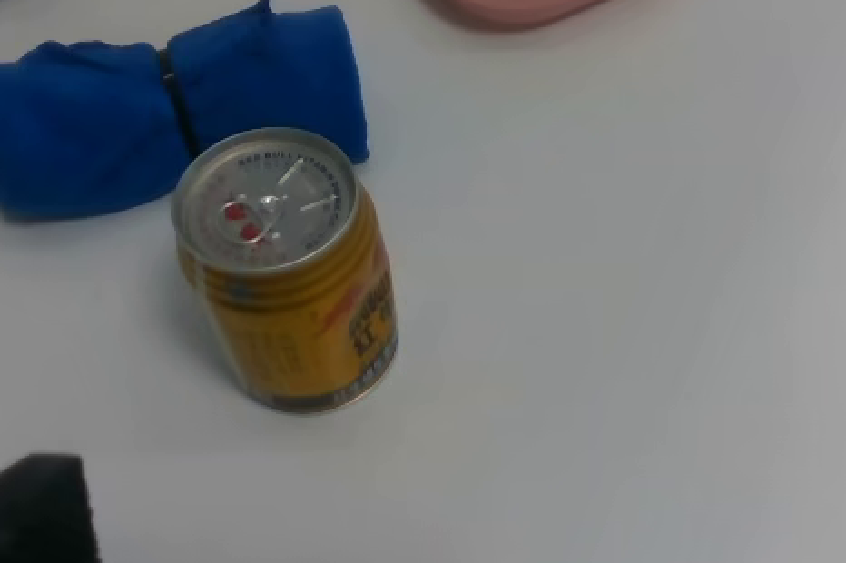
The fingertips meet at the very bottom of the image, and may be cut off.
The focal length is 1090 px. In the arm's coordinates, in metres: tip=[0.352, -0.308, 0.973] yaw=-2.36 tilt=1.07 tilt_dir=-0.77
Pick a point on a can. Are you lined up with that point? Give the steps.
Can: at (278, 237)
Spot straight below the gripper: below the image
Error right in the image ≈ -0.086 m
Error up in the image ≈ 0.178 m
Image right, in the arm's axes = (cos(yaw), sin(yaw)) = (cos(-2.36), sin(-2.36)) = (-0.710, -0.704)
Image up, in the arm's axes = (-sin(yaw), cos(yaw)) = (0.704, -0.710)
Move = error right × image right + error up × image up = -0.086 × (-0.710, -0.704) + 0.178 × (0.704, -0.710) = (0.186, -0.066) m
New position = tip + move = (0.352, -0.308) + (0.186, -0.066) = (0.538, -0.374) m
Length of the move = √(0.186² + (-0.066)²) = 0.197 m
Lined up (within 0.02 m)? 0.197 ≥ 0.02, so no
